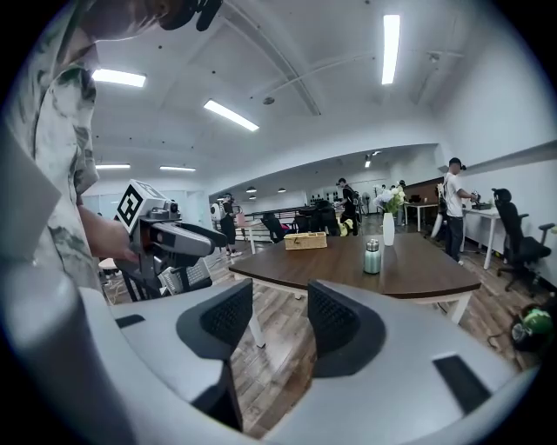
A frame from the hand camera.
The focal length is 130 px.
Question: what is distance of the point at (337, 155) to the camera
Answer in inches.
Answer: About 115.3 in from the camera.

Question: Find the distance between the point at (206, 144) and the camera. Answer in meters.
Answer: Its depth is about 3.570 m.

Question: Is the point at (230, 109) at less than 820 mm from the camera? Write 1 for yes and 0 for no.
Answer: 0

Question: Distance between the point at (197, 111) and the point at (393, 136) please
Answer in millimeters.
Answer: My estimate is 4465 mm.

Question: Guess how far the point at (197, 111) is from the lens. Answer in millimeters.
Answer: Around 2136 mm.

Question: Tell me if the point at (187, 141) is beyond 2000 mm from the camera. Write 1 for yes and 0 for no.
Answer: 1

